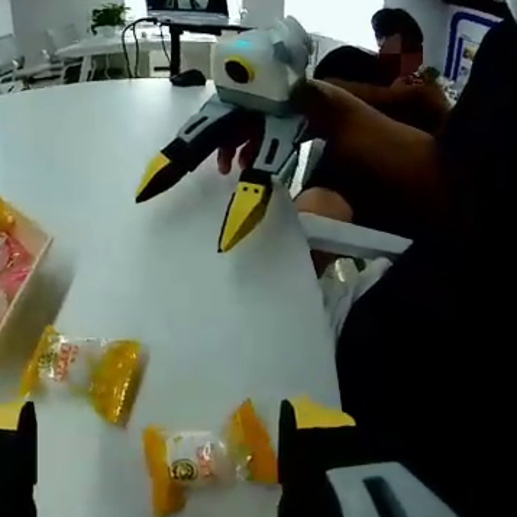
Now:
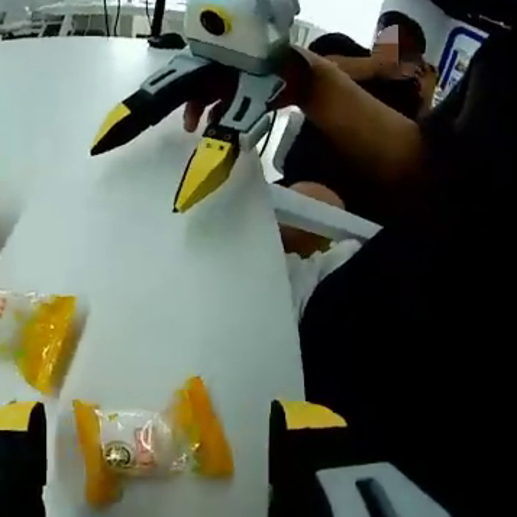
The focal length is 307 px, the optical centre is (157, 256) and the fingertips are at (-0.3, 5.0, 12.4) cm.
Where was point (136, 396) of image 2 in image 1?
[197, 421]
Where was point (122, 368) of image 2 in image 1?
[182, 398]
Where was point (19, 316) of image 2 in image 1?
[90, 360]
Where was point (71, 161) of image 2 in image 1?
[116, 209]
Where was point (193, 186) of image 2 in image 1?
[234, 227]
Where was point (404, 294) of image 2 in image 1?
[430, 305]
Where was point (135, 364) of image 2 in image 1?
[193, 393]
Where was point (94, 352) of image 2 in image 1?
[157, 386]
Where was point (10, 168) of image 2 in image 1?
[61, 218]
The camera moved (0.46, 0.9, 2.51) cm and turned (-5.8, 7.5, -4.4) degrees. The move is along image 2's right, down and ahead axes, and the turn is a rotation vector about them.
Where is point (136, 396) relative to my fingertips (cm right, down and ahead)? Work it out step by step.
Same point in image 1: (197, 421)
Lens distortion: too large to triangulate
Estimated depth ~ 14.2 cm
Right of the camera ~ -1.1 cm
Down from the camera ~ 7.1 cm
From the fingertips = (right, down, depth) - fingertips = (-1.1, 7.1, 14.2) - (-0.3, 5.0, 12.4) = (-0.8, 2.1, 1.8) cm
Is that point where the fingertips would close? no
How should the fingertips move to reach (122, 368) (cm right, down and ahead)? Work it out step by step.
Same point in image 1: (182, 398)
Lens distortion: too large to triangulate
Estimated depth ~ 15.1 cm
Right of the camera ~ -1.8 cm
Down from the camera ~ 5.8 cm
From the fingertips = (right, down, depth) - fingertips = (-1.8, 5.8, 15.1) - (-0.3, 5.0, 12.4) = (-1.5, 0.8, 2.7) cm
Is that point where the fingertips would close? no
